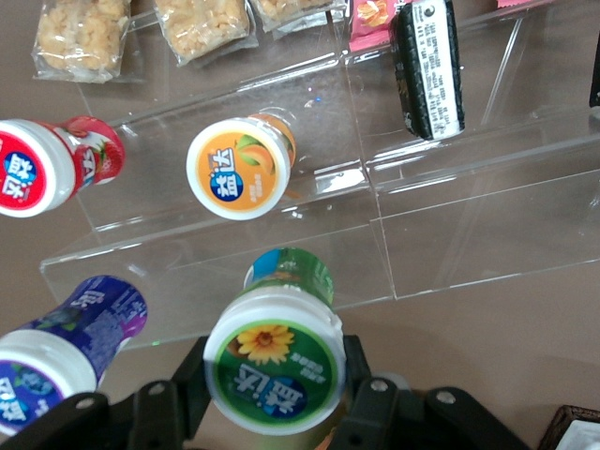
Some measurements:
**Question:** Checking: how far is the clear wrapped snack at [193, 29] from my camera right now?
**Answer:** 281 mm.

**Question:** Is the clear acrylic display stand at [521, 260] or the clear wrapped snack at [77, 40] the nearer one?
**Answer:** The clear acrylic display stand.

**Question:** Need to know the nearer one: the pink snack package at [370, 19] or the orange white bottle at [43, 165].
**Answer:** The orange white bottle.

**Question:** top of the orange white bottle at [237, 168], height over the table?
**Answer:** 170 mm.

